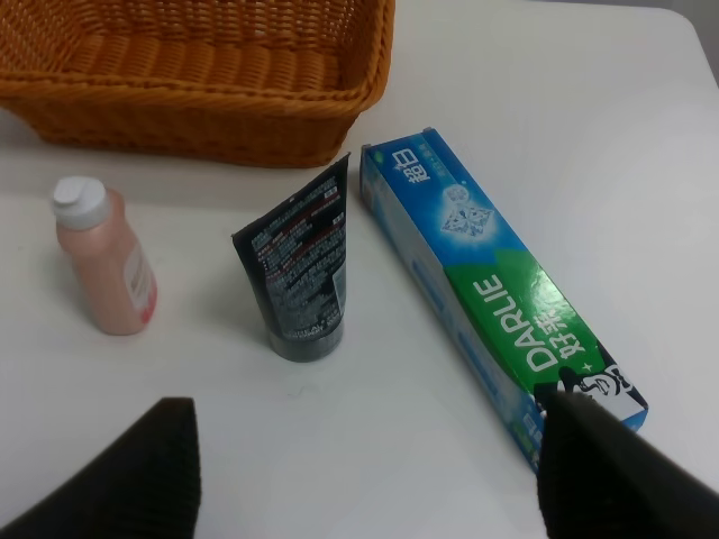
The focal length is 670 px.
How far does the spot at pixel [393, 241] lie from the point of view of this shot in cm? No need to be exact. 46 cm
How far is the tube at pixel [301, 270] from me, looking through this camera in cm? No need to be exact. 35 cm
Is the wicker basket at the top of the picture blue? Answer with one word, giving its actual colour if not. Brown
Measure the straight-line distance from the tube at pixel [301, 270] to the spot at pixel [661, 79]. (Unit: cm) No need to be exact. 41 cm
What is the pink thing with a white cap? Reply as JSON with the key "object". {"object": "small bottle"}
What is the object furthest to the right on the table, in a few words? A Darlie toothpaste box
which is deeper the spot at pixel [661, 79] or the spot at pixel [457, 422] the spot at pixel [661, 79]
